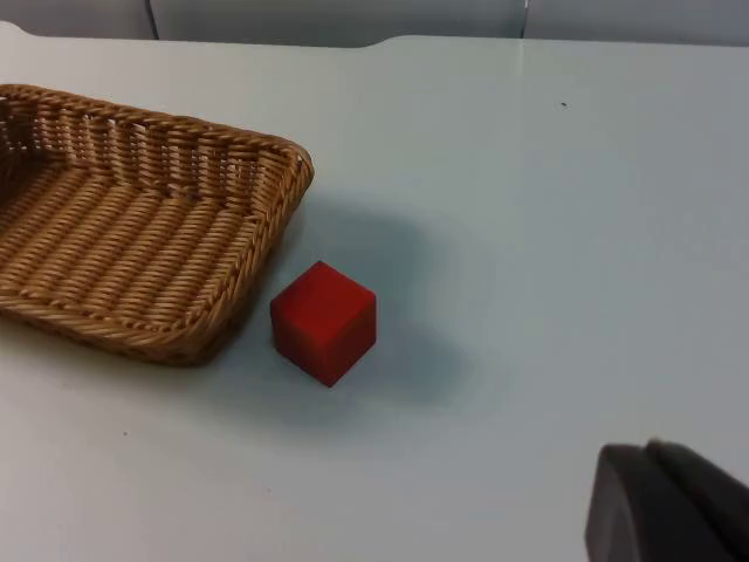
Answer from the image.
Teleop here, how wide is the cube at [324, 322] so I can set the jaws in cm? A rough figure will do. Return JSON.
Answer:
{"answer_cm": 7}
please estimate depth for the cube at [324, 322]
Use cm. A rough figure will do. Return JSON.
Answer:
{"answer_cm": 43}
